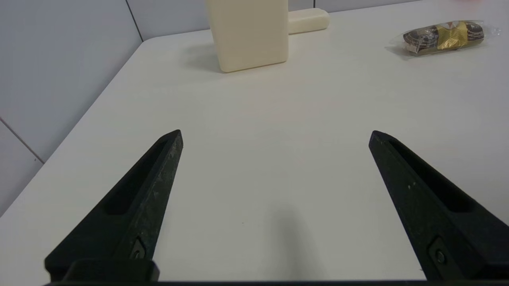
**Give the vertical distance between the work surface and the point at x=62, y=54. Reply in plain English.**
Relative to the work surface, the height of the point at x=62, y=54 is 3.0 inches.

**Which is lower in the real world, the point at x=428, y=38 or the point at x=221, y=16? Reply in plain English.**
Of the point at x=428, y=38 and the point at x=221, y=16, the point at x=428, y=38 is lower.

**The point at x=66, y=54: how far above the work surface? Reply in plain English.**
The point at x=66, y=54 is 2.8 inches above the work surface.

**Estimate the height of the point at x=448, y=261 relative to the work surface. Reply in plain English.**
Measured up from the work surface, the point at x=448, y=261 is at 4.1 inches.

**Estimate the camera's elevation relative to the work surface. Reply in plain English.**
The lens's height over the work surface is 7.3 inches.

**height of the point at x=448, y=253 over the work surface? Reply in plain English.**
The point at x=448, y=253 is 4.2 inches above the work surface.

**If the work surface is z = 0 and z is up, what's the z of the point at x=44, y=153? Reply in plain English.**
The point at x=44, y=153 is 0.0 inches above the work surface.

